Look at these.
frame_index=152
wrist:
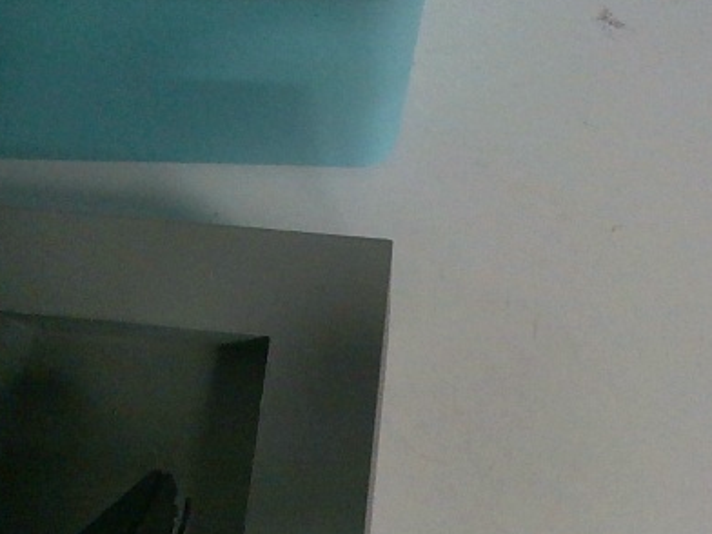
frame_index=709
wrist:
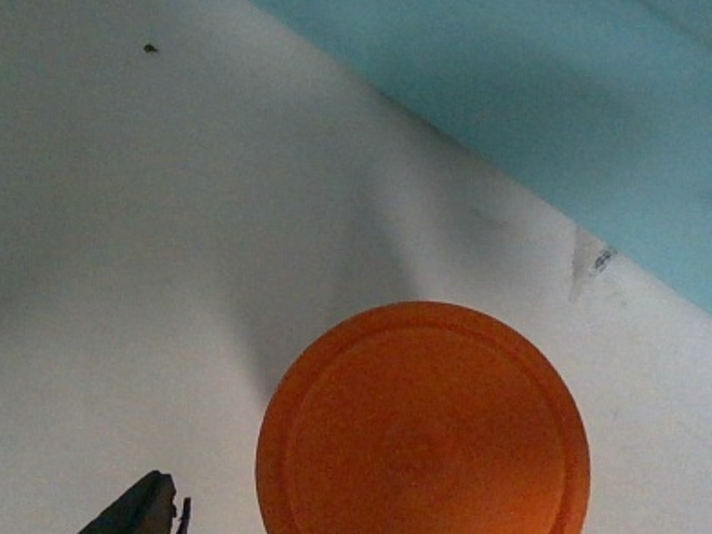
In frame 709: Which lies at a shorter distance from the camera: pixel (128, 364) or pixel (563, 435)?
pixel (563, 435)
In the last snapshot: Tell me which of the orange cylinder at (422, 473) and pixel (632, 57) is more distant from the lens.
pixel (632, 57)
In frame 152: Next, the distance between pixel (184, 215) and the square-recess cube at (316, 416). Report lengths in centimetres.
12.0
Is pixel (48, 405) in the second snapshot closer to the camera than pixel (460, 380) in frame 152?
yes
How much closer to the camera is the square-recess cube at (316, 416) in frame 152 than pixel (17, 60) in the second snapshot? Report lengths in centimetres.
6.8
